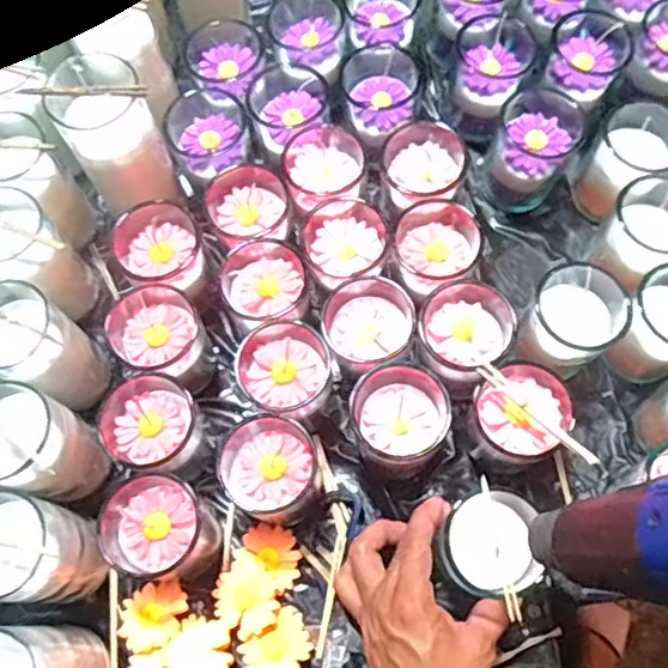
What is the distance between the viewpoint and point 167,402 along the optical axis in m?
0.52

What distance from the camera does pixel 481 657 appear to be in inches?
17.18

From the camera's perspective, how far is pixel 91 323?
2.044 feet

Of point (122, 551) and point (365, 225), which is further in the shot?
point (365, 225)

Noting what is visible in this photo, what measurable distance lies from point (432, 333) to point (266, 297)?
135 mm

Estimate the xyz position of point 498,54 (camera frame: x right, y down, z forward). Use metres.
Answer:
(0.150, -0.256, 0.616)

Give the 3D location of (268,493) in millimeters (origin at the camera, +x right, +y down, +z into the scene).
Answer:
(-47, 115, 485)

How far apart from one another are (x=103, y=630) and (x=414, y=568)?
10.04 inches

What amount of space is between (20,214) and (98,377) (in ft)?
0.48

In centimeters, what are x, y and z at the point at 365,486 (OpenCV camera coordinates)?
(2.6, 12.5, 55.2)

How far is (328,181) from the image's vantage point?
0.57 meters

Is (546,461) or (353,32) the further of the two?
(353,32)

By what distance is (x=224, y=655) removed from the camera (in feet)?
1.63

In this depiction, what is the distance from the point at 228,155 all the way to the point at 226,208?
2.34 inches

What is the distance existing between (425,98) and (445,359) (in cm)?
31.8

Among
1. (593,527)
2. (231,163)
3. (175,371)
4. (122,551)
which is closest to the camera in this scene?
(593,527)

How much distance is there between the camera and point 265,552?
0.53 metres

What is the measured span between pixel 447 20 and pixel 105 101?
332 millimetres

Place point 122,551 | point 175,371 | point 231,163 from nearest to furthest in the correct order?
point 122,551, point 175,371, point 231,163

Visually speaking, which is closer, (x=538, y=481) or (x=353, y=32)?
(x=538, y=481)

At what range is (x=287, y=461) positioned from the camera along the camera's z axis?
0.49m

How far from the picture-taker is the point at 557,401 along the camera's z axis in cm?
49.7

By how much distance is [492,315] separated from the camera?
53.1 cm
